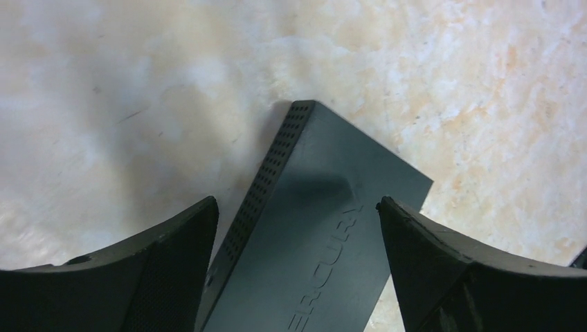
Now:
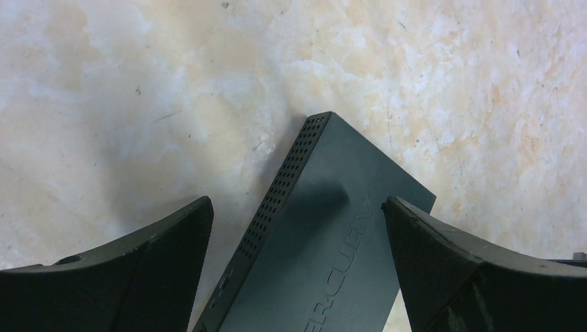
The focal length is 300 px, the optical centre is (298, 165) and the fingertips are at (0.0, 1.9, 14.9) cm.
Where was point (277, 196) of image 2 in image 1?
[259, 194]
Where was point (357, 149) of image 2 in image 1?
[345, 140]
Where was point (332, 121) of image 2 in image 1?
[316, 111]
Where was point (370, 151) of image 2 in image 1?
[361, 142]
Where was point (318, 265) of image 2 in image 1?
[304, 259]
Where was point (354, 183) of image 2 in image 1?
[342, 176]
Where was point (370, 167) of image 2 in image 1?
[361, 158]
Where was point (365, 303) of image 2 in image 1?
[354, 292]
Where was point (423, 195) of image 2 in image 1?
[420, 181]
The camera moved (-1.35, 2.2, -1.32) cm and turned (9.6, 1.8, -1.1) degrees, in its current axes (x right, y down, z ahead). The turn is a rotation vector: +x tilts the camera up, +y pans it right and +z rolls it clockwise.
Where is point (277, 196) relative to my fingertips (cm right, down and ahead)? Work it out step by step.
Match in image 1: (259, 194)
Lens distortion: small
With the camera's turn undone = (259, 194) rotated by (-9.6, -1.8, 1.1) degrees = (247, 245)
Parallax in y = 245 - 196 = 49 px
Pixels from centre = 245 - 165 = 80 px
Depth = (focal length * move down - pixels from centre * move ahead) / parallax = (300 * 2.2 - 80 * (-1.32)) / 49 = (660 - (-105.6)) / 49 = 765.6 / 49 = 15.6 cm
Right of the camera = (x - centre x) * depth / focal length = (277 - 298) * 15.6 / 300 = -1.1 cm
Down from the camera = (y - centre y) * depth / focal length = (196 - 165) * 15.6 / 300 = 1.6 cm
From the fingertips = (right, down, depth) - fingertips = (-1.1, 1.6, 15.6) - (0.0, 1.9, 14.9) = (-1.1, -0.3, 0.7) cm
If I closed now, would that point be between the fingertips? maybe
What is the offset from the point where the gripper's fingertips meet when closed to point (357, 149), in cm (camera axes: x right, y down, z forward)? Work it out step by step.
Match in image 1: (345, 140)
Lens distortion: small
With the camera's turn undone = (345, 140) rotated by (-9.6, -1.8, 1.1) degrees = (335, 191)
Parallax in y = 191 - 149 = 42 px
Pixels from centre = 191 - 165 = 26 px
Depth = (focal length * move down - pixels from centre * move ahead) / parallax = (300 * 2.2 - 26 * (-1.32)) / 42 = (660 - (-34.32)) / 42 = 694.32 / 42 = 16.5 cm
Right of the camera = (x - centre x) * depth / focal length = (357 - 298) * 16.5 / 300 = 3.2 cm
Down from the camera = (y - centre y) * depth / focal length = (149 - 165) * 16.5 / 300 = -0.9 cm
From the fingertips = (right, down, depth) - fingertips = (3.2, -0.9, 16.5) - (0.0, 1.9, 14.9) = (3.2, -2.8, 1.6) cm
If I closed now, would that point be between the fingertips? no
